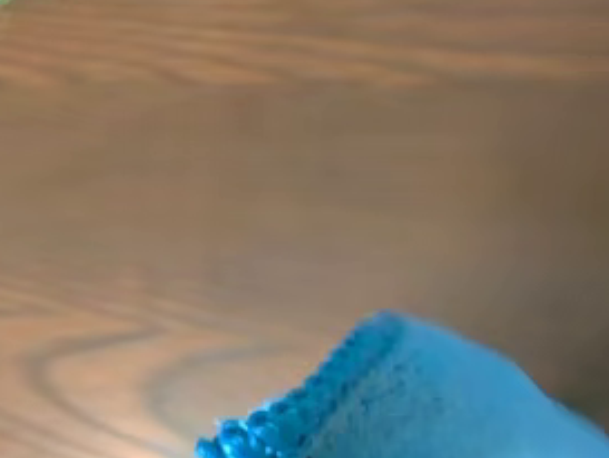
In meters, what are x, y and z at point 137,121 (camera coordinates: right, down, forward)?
(-0.126, -0.080, 0.533)

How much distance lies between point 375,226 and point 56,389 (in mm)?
248

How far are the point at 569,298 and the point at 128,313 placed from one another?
0.282m

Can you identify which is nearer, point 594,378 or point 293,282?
point 594,378

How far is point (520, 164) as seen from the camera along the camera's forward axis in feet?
1.477

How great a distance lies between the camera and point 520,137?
454mm

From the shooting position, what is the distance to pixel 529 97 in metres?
0.460

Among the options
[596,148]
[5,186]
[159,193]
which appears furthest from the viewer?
[5,186]

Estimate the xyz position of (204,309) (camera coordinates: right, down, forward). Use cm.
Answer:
(-6.8, 5.4, 48.1)

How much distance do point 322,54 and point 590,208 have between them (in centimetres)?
20.1

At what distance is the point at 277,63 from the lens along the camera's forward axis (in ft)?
1.684

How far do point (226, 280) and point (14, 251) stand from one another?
0.177m

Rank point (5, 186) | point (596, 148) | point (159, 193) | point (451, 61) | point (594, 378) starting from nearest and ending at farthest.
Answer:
point (594, 378) → point (596, 148) → point (451, 61) → point (159, 193) → point (5, 186)

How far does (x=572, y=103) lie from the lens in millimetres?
451

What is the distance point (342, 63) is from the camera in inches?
19.67

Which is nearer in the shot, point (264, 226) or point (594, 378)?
point (594, 378)

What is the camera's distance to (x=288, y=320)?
0.464 metres

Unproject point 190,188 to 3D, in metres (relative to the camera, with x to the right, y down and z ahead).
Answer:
(-0.081, -0.028, 0.507)

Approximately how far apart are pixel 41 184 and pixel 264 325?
0.215 metres

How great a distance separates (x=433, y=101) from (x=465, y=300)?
13.0cm

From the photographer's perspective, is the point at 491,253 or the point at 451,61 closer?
the point at 491,253

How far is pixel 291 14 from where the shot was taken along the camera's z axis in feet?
1.708

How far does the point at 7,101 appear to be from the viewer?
0.573m
